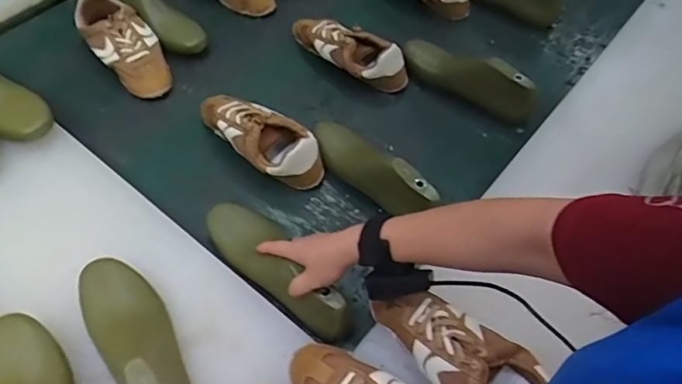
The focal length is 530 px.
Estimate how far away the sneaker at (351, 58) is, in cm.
91.3
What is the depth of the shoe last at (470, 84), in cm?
90.1
